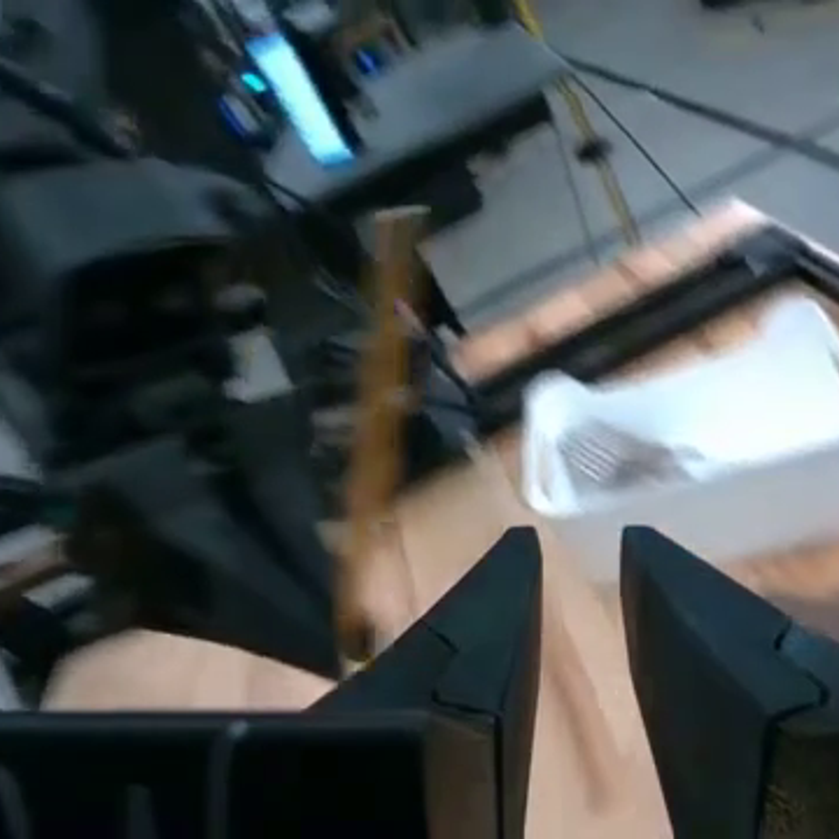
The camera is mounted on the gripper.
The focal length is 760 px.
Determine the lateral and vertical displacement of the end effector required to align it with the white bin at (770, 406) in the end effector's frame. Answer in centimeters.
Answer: right: 15.7, then down: 11.0
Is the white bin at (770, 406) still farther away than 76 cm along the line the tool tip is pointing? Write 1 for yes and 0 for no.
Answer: 0
